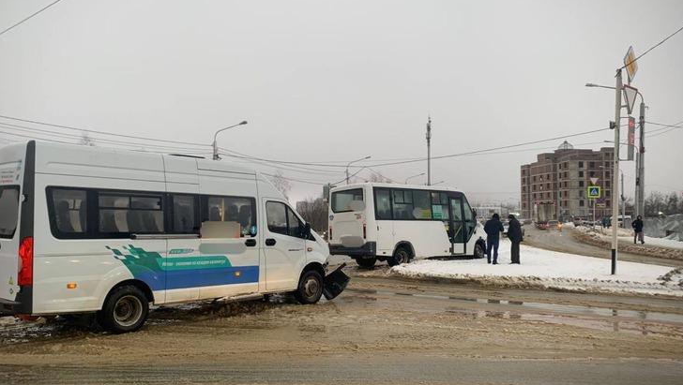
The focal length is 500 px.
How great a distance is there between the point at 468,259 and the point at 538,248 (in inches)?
373

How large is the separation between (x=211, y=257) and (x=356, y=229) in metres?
8.91

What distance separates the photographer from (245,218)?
9.25m

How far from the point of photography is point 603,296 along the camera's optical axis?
1235 centimetres

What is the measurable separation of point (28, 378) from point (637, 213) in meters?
35.7

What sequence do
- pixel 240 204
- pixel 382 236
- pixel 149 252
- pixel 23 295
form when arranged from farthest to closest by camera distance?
pixel 382 236 > pixel 240 204 > pixel 149 252 > pixel 23 295

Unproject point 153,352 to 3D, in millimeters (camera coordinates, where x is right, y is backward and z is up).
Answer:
(-2475, -6497, -2112)

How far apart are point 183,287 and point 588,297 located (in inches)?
372

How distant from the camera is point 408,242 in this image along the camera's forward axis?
1784 centimetres

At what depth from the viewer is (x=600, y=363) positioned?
245 inches

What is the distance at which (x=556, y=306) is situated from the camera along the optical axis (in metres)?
10.6

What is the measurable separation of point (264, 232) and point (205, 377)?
4.20 m

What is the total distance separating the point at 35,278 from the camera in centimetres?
653

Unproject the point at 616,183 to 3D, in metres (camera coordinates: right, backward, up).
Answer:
(8.23, -15.12, 0.28)

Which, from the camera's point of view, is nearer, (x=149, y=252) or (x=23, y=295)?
(x=23, y=295)

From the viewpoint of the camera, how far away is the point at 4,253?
22.2 feet

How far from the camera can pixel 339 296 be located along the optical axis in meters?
11.6

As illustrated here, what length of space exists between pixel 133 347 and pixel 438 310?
572 cm

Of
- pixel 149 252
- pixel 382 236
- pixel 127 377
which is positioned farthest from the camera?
pixel 382 236

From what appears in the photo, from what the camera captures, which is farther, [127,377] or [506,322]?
[506,322]

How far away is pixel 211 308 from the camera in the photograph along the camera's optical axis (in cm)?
964

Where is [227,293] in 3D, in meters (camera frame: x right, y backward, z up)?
(-2.02, -8.80, -1.80)
